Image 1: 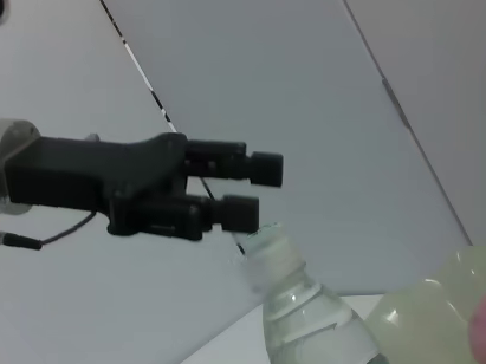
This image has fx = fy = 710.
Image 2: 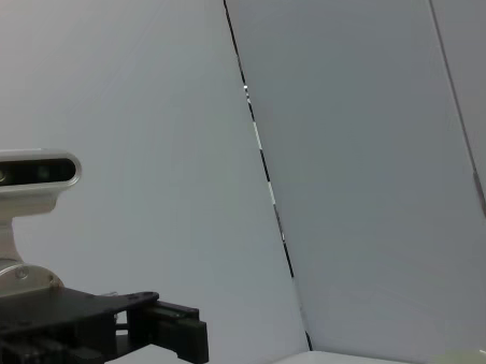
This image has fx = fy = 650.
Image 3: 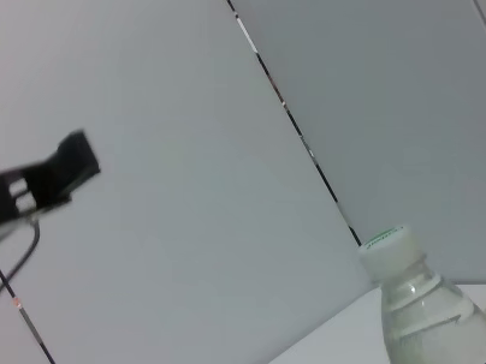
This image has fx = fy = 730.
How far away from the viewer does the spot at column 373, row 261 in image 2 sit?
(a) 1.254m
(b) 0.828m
b
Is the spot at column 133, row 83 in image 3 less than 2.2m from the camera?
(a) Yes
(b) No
a
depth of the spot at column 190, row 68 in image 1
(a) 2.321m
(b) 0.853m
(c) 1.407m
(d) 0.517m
b
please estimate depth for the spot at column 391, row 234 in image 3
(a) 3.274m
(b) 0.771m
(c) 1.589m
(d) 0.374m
d
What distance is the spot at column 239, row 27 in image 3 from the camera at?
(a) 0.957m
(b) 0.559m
a
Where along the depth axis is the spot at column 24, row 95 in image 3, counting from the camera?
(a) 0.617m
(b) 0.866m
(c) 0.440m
b
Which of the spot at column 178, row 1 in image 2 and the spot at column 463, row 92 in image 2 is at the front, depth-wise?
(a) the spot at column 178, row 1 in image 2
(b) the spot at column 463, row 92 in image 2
b
